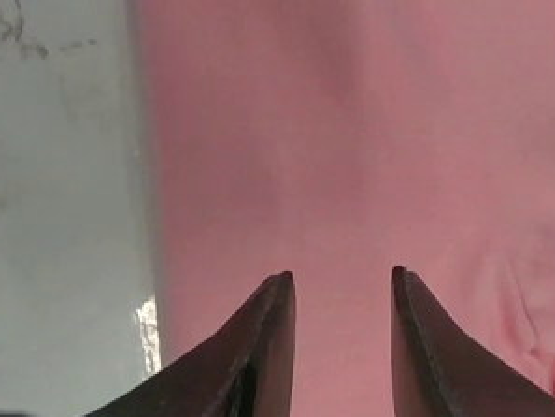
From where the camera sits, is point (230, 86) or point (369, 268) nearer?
point (230, 86)

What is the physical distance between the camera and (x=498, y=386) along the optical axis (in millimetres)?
85

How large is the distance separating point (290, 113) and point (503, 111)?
0.224 ft

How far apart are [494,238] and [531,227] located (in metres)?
0.01

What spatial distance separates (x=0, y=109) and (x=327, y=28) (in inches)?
3.06

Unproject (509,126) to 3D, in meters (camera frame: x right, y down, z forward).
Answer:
(0.068, -0.024, 0.210)

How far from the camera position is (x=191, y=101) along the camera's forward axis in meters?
0.17

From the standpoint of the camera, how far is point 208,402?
83 mm

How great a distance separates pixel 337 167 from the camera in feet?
0.62

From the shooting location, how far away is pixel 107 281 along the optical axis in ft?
0.56

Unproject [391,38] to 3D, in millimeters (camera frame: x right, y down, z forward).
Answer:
(30, -45, 190)

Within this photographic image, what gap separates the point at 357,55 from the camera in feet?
0.61

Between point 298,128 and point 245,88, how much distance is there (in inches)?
0.68

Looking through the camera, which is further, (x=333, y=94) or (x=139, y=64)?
(x=333, y=94)

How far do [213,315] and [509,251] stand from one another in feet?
0.30

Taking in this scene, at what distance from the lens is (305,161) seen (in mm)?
187

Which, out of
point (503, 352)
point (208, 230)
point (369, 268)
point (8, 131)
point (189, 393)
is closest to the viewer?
point (189, 393)

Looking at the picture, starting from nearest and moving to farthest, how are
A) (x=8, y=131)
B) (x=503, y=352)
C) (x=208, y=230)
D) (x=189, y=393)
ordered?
1. (x=189, y=393)
2. (x=8, y=131)
3. (x=208, y=230)
4. (x=503, y=352)

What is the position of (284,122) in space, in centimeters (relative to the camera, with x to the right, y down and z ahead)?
(0.2, -2.1, 18.2)

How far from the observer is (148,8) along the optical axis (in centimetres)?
16.2

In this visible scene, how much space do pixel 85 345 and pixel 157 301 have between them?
1.9 centimetres

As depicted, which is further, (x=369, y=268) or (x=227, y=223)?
(x=369, y=268)

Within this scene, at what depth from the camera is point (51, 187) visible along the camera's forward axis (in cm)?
16.1
